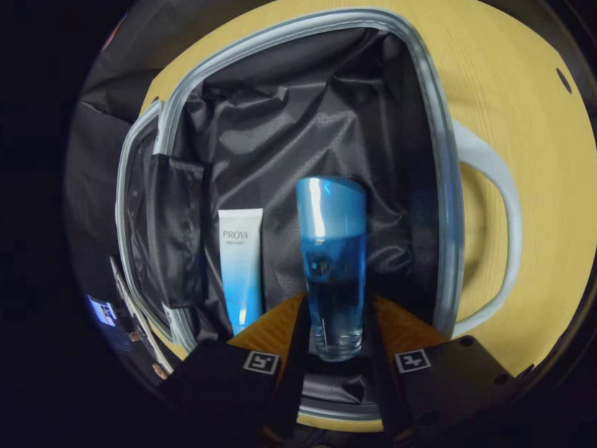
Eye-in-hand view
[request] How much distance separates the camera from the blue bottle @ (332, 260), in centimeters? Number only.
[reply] 12.1
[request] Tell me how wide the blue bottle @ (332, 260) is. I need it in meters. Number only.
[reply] 0.034
